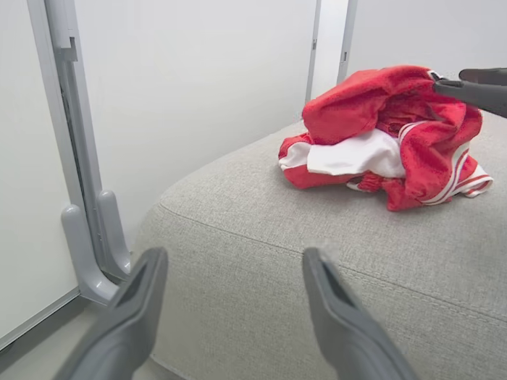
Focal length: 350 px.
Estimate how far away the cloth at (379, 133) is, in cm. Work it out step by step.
Real size ≈ 13.4 cm
Edges: (369, 70), (392, 210)
Size in the image = √((392 − 369)² + (210 − 70)²) = 142 px
Depth = focal length × real size / size in the image = 350 × 13.4 / 142 = 33.0 cm
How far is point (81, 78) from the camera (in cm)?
56.7
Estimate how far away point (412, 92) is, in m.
0.341
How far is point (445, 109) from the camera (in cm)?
32.9
